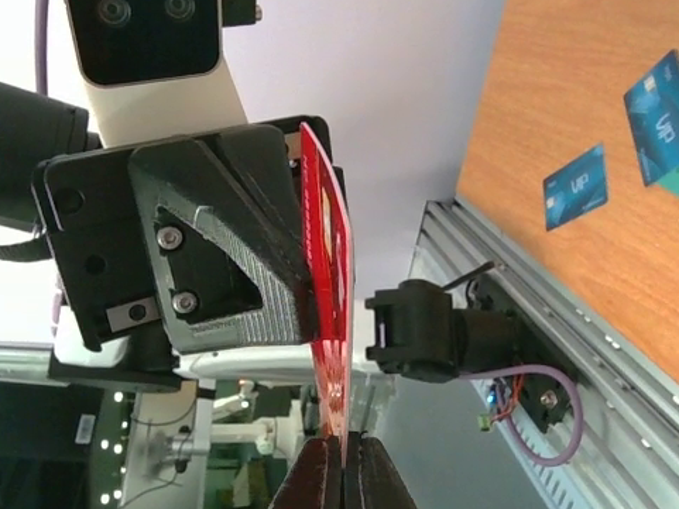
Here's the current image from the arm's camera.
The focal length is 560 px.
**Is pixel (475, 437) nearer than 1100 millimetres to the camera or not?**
Yes.

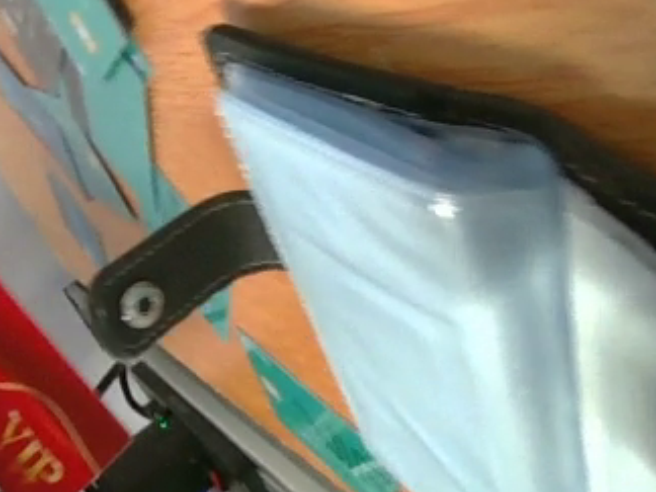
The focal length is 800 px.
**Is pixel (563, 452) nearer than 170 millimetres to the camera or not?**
Yes.

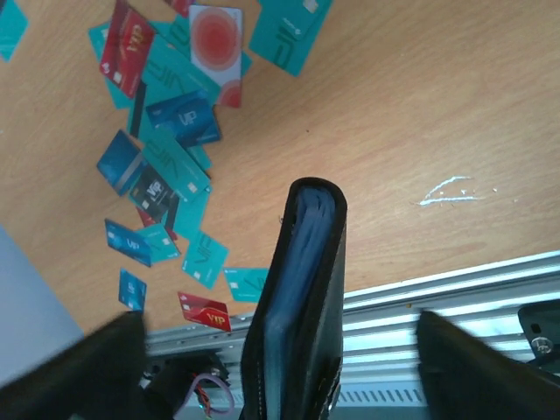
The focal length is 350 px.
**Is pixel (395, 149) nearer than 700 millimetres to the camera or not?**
Yes.

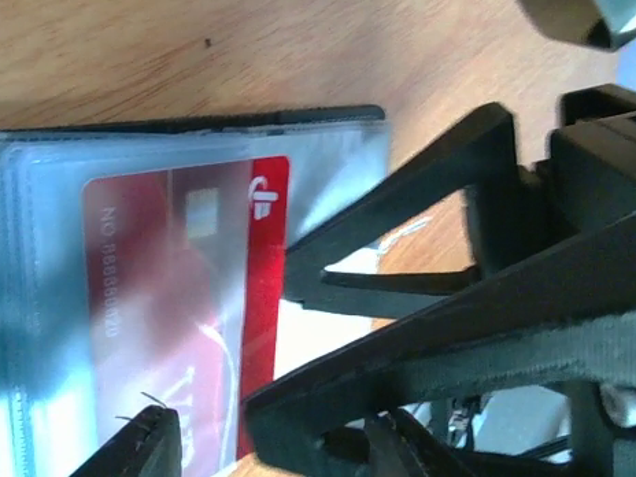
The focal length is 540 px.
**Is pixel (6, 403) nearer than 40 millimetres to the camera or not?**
No.

